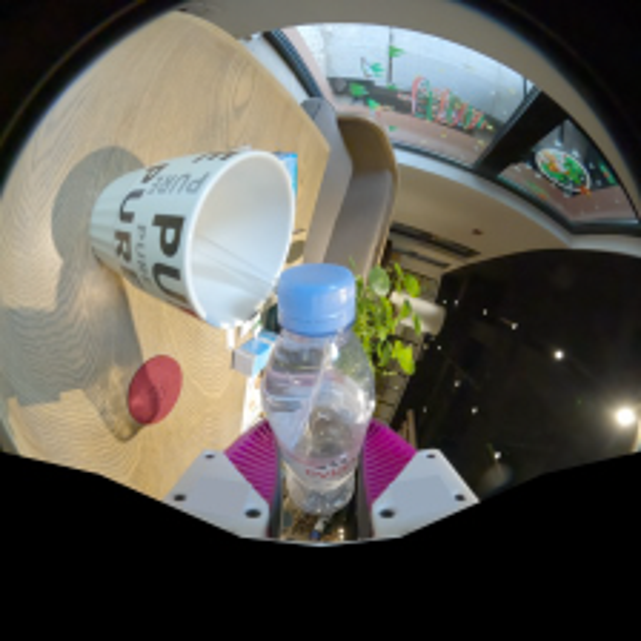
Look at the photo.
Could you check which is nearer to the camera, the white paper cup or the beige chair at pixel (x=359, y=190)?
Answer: Should be the white paper cup.
